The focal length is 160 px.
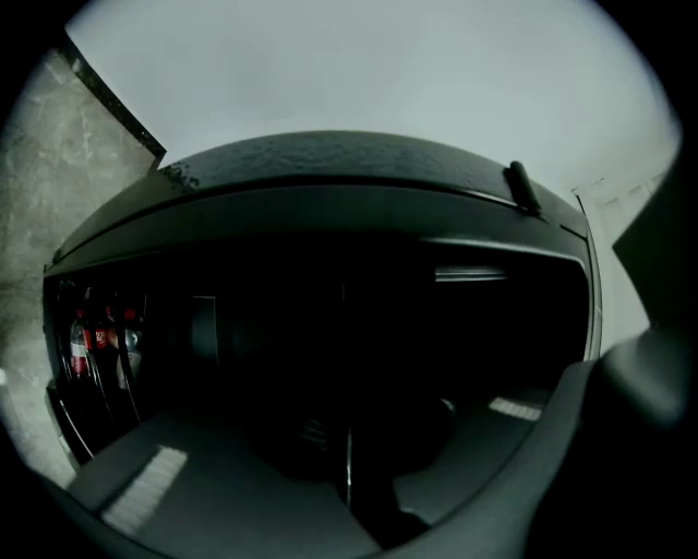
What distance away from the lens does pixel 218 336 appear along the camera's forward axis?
306mm

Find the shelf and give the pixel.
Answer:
(349, 471)
